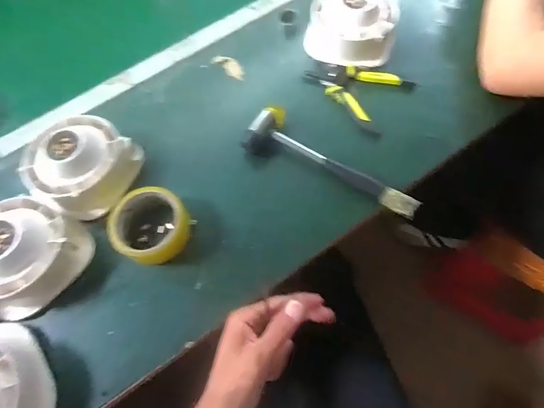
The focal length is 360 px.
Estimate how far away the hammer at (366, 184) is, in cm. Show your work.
Edge pixels: (256, 116), (411, 218)
True size parallel to the image plane ≈ 25.9 cm
Size in the image = √((411 − 256)² + (218 − 116)²) = 186 px
Distance = focal length × true size / size in the image = 360 × 25.9 / 186 = 50.1 cm
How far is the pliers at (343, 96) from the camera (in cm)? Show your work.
Edge pixels: (304, 73), (379, 133)
True size parallel to the image plane ≈ 14.9 cm
Size in the image = √((379 − 304)² + (133 − 73)²) = 96 px
Distance = focal length × true size / size in the image = 360 × 14.9 / 96 = 55.9 cm
